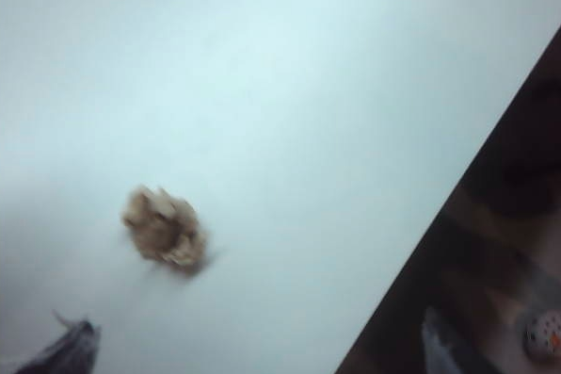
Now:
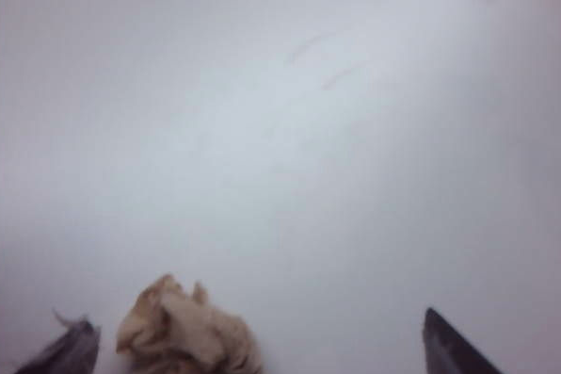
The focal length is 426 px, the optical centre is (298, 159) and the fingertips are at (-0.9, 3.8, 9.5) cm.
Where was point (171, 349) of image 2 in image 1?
[150, 212]
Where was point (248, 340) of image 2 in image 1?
[188, 208]
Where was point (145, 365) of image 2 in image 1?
[137, 228]
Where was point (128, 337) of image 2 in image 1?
[126, 215]
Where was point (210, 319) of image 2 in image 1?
[167, 198]
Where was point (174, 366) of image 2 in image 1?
[153, 222]
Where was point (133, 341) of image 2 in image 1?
[129, 217]
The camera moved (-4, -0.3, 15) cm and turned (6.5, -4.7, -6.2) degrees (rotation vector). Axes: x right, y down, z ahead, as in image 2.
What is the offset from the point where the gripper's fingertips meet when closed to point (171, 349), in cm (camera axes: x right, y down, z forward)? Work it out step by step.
Same point in image 1: (150, 212)
Lens distortion: small
With the camera's turn undone = (150, 212) rotated by (-6.5, 4.7, 6.2) degrees = (178, 245)
Shift in y = 245 - 349 = -104 px
Pixels from centre = 245 - 159 = 86 px
Depth = (focal length * move down - pixels from centre * move ahead) / shift = (426 * (-0.3) - 86 * 15) / (-104) = (-127.8 - 1290) / (-104) = -1417.8 / (-104) = 13.6 cm
Right of the camera = (x - centre x) * depth / focal length = (171 - 298) * 13.6 / 426 = -4.1 cm
Down from the camera = (y - centre y) * depth / focal length = (349 - 159) * 13.6 / 426 = 6.1 cm
Offset = (right, down, depth) - fingertips = (-4.1, 6.1, 13.6) - (-0.9, 3.8, 9.5) = (-3.2, 2.3, 4.1) cm
Is that point where the fingertips would close? no
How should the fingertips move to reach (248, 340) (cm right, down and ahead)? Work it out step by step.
Same point in image 1: (188, 208)
Lens distortion: small
With the camera's turn undone = (188, 208) rotated by (-6.5, 4.7, 6.2) degrees = (216, 246)
Shift in y = 246 - 340 = -94 px
Pixels from centre = 246 - 159 = 87 px
Depth = (focal length * move down - pixels from centre * move ahead) / shift = (426 * (-0.3) - 87 * 15) / (-94) = (-127.8 - 1305) / (-94) = -1432.8 / (-94) = 15.2 cm
Right of the camera = (x - centre x) * depth / focal length = (248 - 298) * 15.2 / 426 = -1.8 cm
Down from the camera = (y - centre y) * depth / focal length = (340 - 159) * 15.2 / 426 = 6.5 cm
Offset = (right, down, depth) - fingertips = (-1.8, 6.5, 15.2) - (-0.9, 3.8, 9.5) = (-0.9, 2.7, 5.7) cm
Is that point where the fingertips would close? no
